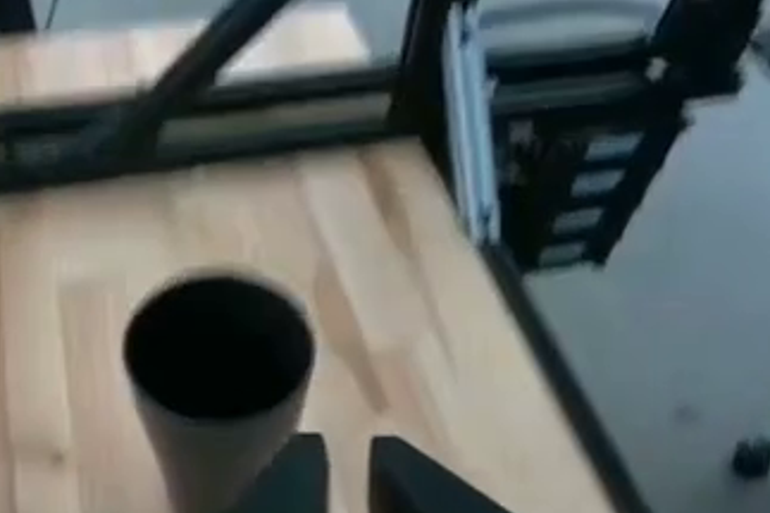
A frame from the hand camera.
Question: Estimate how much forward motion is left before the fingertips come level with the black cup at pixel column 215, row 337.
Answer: It's 231 mm.

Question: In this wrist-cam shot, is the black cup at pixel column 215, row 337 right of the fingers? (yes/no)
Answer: No.

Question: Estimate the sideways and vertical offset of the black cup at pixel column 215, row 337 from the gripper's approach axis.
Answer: Move 39 mm to the left and 66 mm down.

